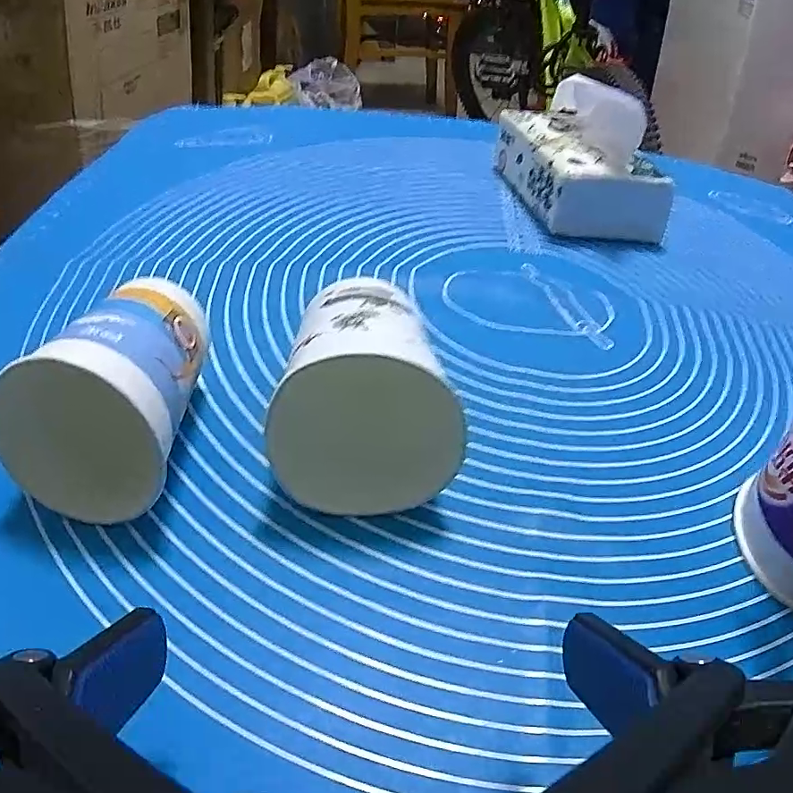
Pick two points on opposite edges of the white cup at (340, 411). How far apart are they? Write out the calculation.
Real span ~ 6.3 cm
Opposite edges: (265, 447), (439, 365)
Span in the image = sqrt((439 - 265)**2 + (447 - 365)**2) = 192 px
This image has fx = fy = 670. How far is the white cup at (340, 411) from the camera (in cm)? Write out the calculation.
Distance from the camera = focal length * real span / span in the image = 670 * 6.3 / 192 = 22.0 cm
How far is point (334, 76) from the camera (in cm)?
169.2
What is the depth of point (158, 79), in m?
1.023
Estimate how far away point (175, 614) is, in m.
0.208
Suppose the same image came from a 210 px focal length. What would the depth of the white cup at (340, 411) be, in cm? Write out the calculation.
Distance from the camera = focal length * real span / span in the image = 210 * 6.3 / 192 = 6.9 cm
